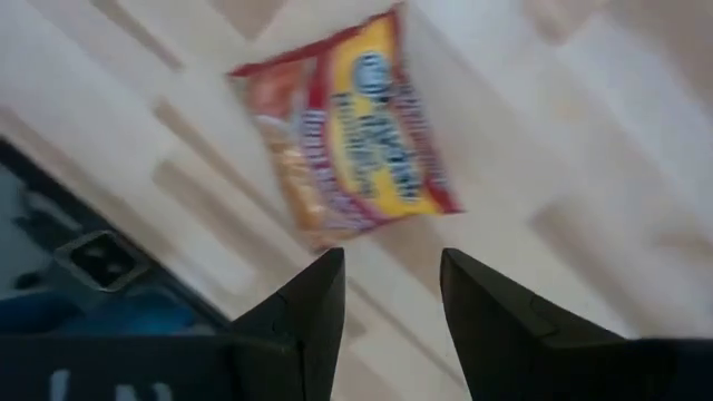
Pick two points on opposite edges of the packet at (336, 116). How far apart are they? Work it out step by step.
Actual size ≈ 11.8 cm
Opposite edges: (315, 42), (369, 229)
Size in the image = √((369 - 315)² + (229 - 42)²) = 195 px
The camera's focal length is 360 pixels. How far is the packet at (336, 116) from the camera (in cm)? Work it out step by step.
Distance from the camera = focal length · actual size / size in the image = 360 · 11.8 / 195 = 21.8 cm
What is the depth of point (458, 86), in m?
0.238
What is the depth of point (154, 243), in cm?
28.8
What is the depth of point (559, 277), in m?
0.274
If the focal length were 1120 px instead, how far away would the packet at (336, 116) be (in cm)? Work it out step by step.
Distance from the camera = focal length · actual size / size in the image = 1120 · 11.8 / 195 = 67.8 cm
